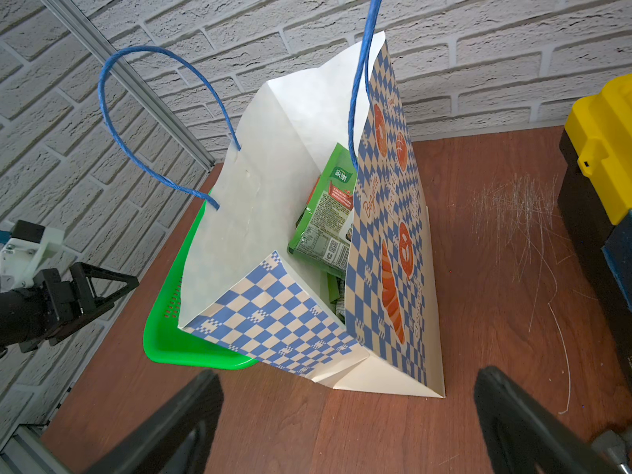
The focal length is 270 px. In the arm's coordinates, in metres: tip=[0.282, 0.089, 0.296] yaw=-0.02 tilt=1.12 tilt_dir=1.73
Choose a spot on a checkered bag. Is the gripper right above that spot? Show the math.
Checkered bag: at (256, 307)
Where the gripper would land: (439, 423)
Error right in the image ≈ -0.085 m
Error up in the image ≈ 0.052 m
Image right, in the arm's axes = (cos(yaw), sin(yaw)) = (cos(-0.02), sin(-0.02)) = (1.000, -0.020)
Image up, in the arm's axes = (-sin(yaw), cos(yaw)) = (0.020, 1.000)
Move = error right × image right + error up × image up = -0.085 × (1.000, -0.020) + 0.052 × (0.020, 1.000) = (-0.084, 0.054) m
Goal = tip + move = (0.282, 0.089) + (-0.084, 0.054) = (0.198, 0.143) m
Length of the move = √((-0.084)² + 0.054²) = 0.100 m
Lined up (within 0.02 m)? 0.100 ≥ 0.02, so no
